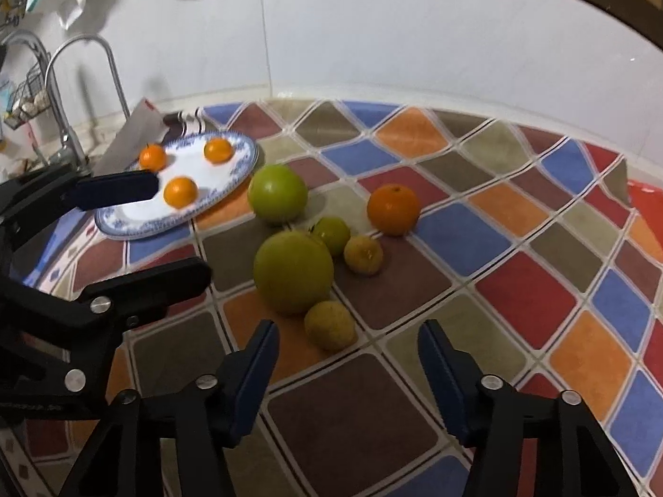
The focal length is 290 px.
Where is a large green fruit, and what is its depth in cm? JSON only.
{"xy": [292, 270], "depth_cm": 15.8}
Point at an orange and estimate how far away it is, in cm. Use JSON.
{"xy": [392, 205], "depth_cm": 21.2}
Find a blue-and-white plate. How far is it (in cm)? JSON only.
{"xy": [145, 218], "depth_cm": 24.8}
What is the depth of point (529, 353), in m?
0.153
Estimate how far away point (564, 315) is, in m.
0.170
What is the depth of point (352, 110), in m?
0.340
